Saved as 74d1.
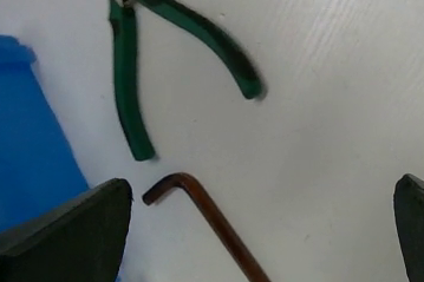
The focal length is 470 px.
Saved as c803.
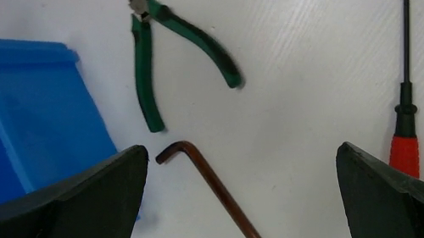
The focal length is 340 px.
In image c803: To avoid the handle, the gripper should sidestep right.
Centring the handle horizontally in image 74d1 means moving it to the right.
